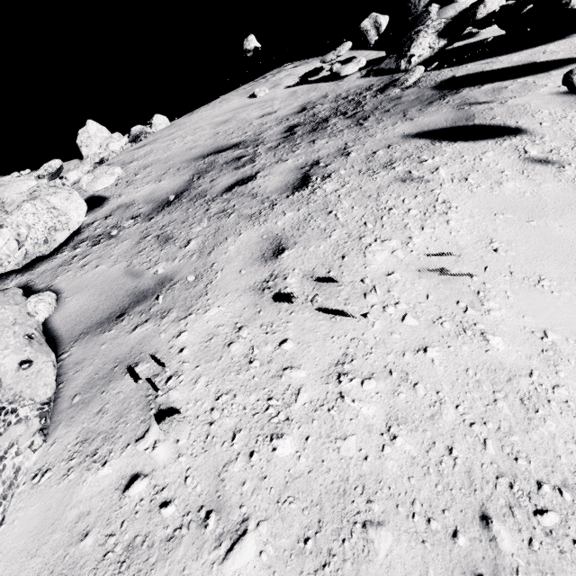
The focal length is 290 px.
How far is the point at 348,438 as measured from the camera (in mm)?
1273

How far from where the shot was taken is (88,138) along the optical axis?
27406 mm

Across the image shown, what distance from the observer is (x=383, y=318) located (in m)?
1.77

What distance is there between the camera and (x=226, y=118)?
7758 mm

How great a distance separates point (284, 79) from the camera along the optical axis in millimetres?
10586

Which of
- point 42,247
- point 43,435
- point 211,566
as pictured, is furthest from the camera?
point 42,247

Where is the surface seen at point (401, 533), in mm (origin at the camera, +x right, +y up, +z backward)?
(401, -864, -1015)

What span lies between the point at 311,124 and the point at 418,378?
5339 mm

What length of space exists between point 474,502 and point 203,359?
140 cm

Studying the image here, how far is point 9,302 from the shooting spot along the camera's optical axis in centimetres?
211

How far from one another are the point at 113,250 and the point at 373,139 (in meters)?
3.66

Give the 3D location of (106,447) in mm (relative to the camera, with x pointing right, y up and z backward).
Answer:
(-891, -785, -1415)

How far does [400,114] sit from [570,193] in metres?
3.03

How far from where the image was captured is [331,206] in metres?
2.77

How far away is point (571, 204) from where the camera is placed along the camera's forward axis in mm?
2209

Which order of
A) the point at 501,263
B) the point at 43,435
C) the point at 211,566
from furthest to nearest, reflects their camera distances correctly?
the point at 501,263 → the point at 43,435 → the point at 211,566

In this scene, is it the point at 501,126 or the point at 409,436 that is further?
the point at 501,126

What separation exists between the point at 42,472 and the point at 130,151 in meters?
7.57

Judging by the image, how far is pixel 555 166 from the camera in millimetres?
2535

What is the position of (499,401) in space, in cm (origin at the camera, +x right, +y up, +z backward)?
(96, -52, -131)

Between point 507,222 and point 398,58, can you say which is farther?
point 398,58

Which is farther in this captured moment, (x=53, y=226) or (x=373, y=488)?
(x=53, y=226)

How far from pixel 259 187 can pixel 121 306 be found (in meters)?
2.16
